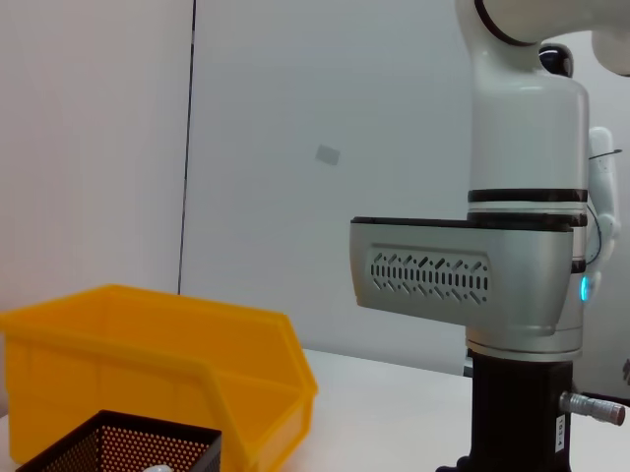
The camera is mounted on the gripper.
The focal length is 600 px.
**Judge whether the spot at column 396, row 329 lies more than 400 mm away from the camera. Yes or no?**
Yes.

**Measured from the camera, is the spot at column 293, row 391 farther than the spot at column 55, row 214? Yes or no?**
No.

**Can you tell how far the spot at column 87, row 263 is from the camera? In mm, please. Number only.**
662

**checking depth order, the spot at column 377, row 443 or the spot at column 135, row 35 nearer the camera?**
spot at column 377, row 443

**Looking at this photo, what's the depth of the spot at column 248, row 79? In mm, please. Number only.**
799

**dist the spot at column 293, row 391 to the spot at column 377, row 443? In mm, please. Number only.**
105

